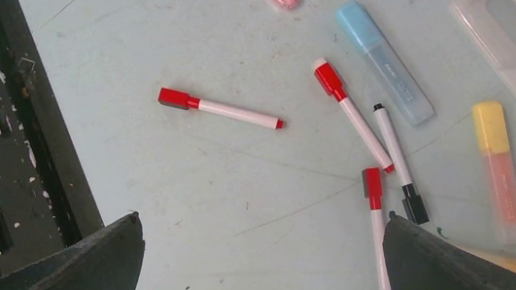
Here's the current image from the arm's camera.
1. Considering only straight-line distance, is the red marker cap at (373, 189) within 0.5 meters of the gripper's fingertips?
yes
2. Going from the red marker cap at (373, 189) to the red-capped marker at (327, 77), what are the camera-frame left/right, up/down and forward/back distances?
left by 0.035 meters, then up by 0.093 meters, then forward by 0.012 meters
